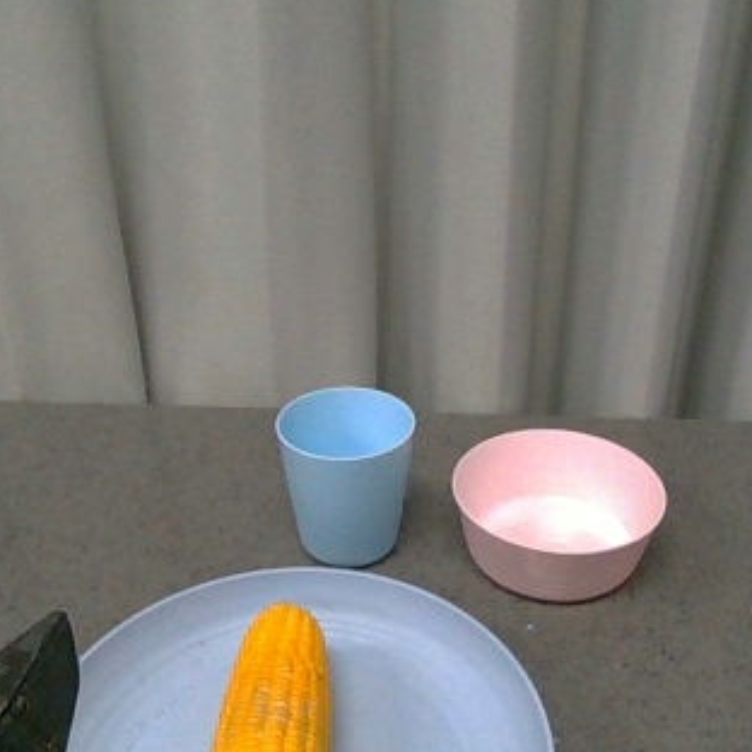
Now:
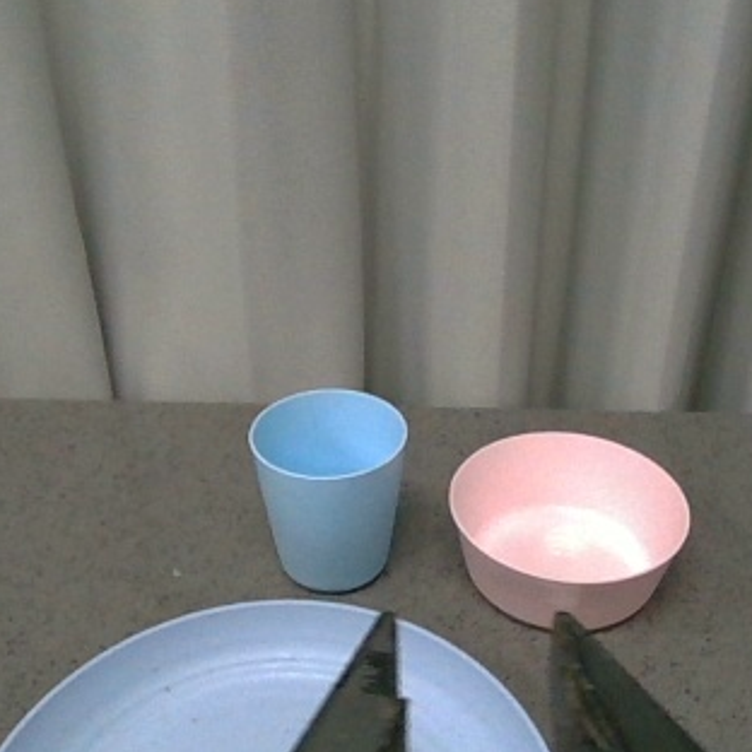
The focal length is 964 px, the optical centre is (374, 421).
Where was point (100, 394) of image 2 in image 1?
[136, 398]
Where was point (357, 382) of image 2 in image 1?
[371, 383]
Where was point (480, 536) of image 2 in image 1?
[481, 516]
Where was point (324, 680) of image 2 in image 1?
[339, 637]
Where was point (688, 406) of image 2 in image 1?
[674, 413]
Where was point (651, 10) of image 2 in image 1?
[634, 56]
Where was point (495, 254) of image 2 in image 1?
[496, 271]
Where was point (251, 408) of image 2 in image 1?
[275, 408]
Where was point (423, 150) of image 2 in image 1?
[431, 178]
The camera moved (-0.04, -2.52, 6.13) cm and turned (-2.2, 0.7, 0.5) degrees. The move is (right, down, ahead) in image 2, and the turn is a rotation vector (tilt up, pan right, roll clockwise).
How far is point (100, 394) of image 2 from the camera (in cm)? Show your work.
Same point in image 1: (136, 398)
Lens distortion: small
Corrected for the turn = (136, 398) rotated by (2.2, -0.7, -0.5) degrees = (123, 363)
Parallax in y = 363 − 394 = -31 px
Pixels from centre = 363 − 421 = -58 px
Depth = (focal length × move down − pixels from centre × move ahead) / parallax = (964 × (-2.52) − (-58) × 6.13) / (-31) = (-2429.28 − (-355.54)) / (-31) = -2073.74 / (-31) = 66.9 cm
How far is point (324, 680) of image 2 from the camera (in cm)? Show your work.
Same point in image 1: (339, 637)
Lens distortion: small
Corrected for the turn = (339, 637) rotated by (2.2, -0.7, -0.5) degrees = (329, 599)
Parallax in y = 599 − 680 = -81 px
Pixels from centre = 599 − 421 = 178 px
Depth = (focal length × move down − pixels from centre × move ahead) / parallax = (964 × (-2.52) − 178 × 6.13) / (-81) = (-2429.28 − 1091.14) / (-81) = -3520.42 / (-81) = 43.5 cm
